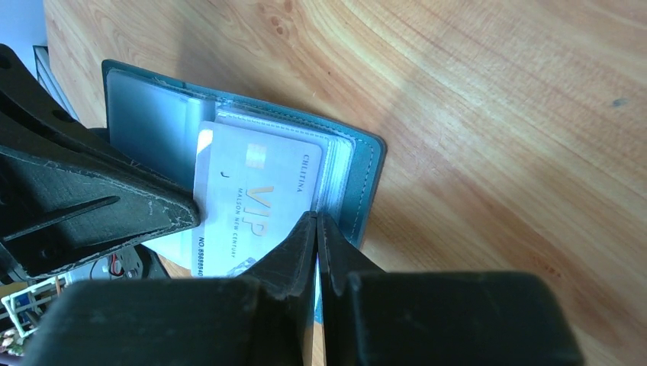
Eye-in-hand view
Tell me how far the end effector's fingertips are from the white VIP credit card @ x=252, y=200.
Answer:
~2.6 cm
